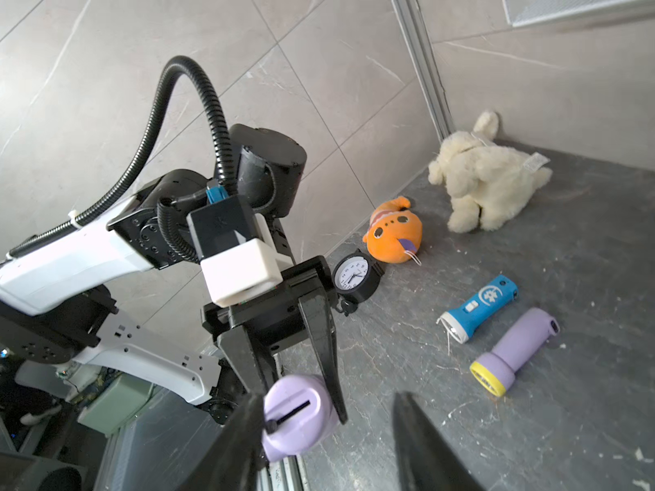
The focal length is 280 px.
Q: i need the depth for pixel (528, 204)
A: around 19.7 inches
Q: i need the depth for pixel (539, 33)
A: around 17.3 inches
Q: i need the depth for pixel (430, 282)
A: around 20.5 inches
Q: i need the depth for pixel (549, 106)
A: around 19.6 inches
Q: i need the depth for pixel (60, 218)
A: around 23.3 inches
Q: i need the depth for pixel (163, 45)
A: around 20.6 inches
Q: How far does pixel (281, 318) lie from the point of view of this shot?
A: around 8.3 inches
